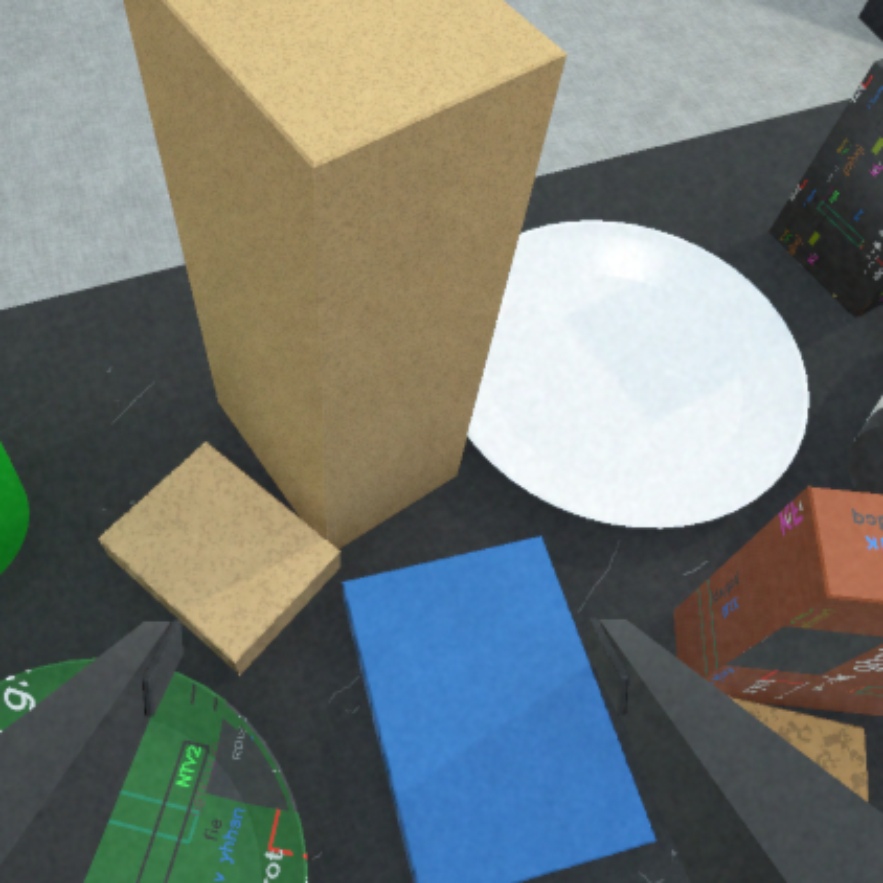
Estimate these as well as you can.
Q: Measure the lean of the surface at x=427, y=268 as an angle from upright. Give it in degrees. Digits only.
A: 0
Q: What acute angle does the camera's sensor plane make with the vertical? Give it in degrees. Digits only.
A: 60
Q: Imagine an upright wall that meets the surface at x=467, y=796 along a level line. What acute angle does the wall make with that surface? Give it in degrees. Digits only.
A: 90
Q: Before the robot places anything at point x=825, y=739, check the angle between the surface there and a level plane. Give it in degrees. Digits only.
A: 0
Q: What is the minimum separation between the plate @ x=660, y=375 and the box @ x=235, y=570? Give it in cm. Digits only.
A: 8.4
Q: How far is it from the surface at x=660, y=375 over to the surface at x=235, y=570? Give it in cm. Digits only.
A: 24.2
